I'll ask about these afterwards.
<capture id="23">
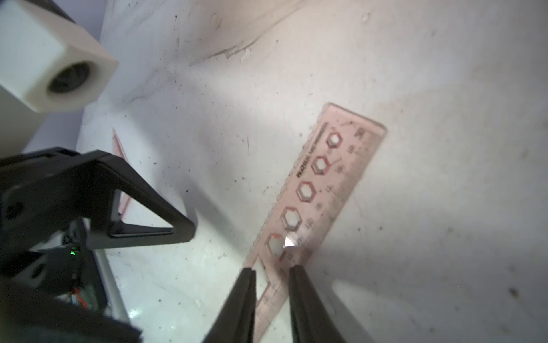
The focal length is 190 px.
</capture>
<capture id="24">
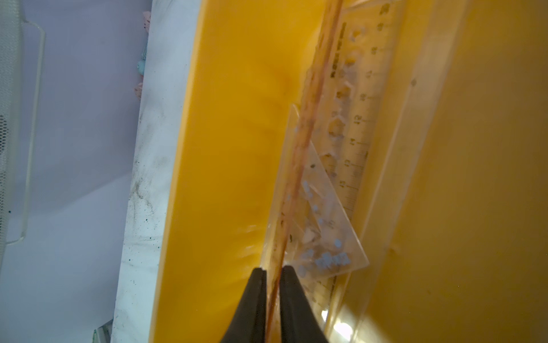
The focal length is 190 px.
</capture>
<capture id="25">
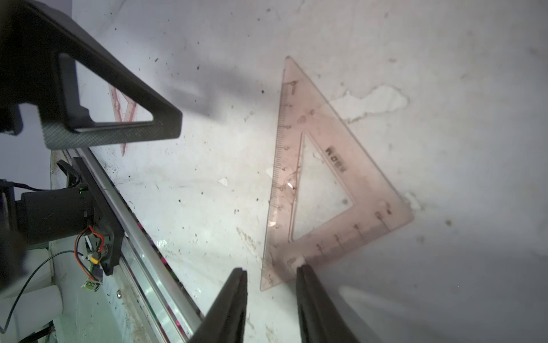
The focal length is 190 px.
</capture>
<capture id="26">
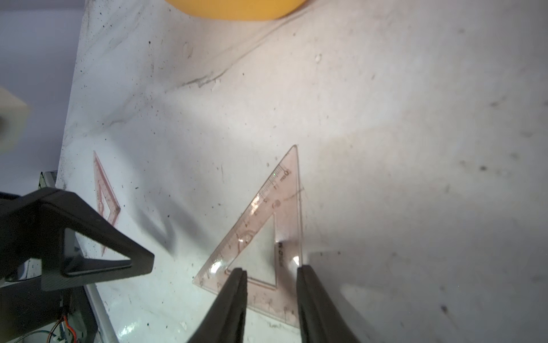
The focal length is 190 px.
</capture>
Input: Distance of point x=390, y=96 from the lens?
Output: 8.0 centimetres
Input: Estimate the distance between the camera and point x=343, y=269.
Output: 8.9 centimetres
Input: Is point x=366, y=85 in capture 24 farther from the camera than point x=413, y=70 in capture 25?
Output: Yep
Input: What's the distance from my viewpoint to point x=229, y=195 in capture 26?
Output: 12.8 centimetres
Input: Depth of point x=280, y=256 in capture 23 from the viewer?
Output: 10.8 centimetres
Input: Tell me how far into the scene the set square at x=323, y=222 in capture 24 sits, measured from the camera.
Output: 9.9 centimetres
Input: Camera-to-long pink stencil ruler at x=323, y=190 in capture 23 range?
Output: 9.6 centimetres
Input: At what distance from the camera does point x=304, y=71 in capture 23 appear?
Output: 10.6 centimetres
